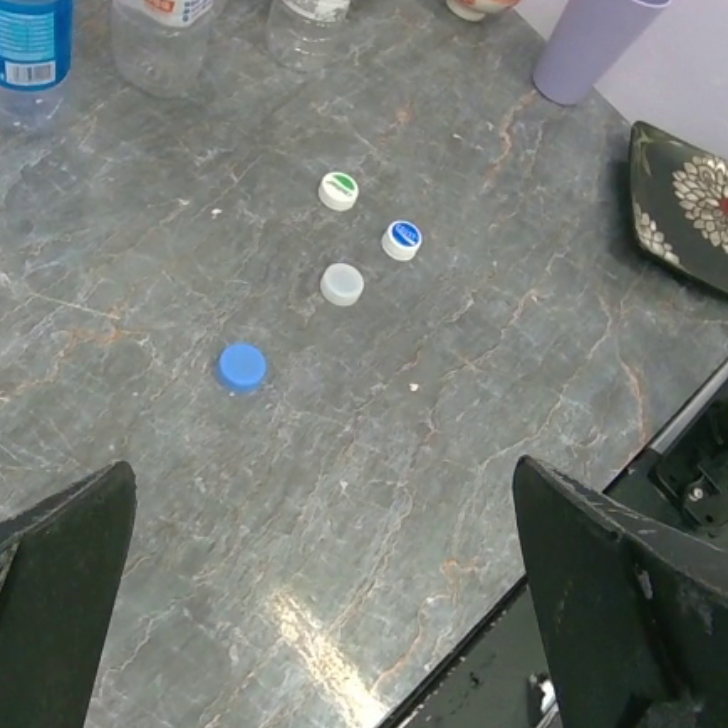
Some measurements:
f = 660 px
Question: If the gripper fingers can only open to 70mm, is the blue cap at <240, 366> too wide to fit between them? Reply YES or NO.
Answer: NO

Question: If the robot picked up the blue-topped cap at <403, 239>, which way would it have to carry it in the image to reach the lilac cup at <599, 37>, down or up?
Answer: up

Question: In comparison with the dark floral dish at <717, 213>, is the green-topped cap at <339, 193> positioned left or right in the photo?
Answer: left

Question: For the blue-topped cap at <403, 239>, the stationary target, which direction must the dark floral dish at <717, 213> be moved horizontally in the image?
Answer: left

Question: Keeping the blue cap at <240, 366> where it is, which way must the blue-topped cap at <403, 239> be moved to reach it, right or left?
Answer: left

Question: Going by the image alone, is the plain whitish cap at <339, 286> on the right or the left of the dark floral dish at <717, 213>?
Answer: left

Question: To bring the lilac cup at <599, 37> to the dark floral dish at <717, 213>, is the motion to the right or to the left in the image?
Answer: right

